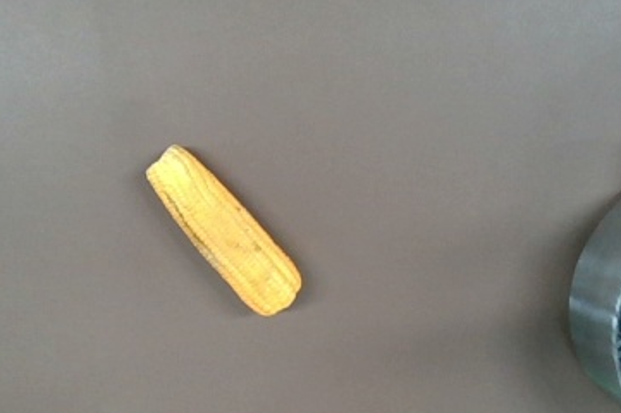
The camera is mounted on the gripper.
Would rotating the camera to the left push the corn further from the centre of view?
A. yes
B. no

B

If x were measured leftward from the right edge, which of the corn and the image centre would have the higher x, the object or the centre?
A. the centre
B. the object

B

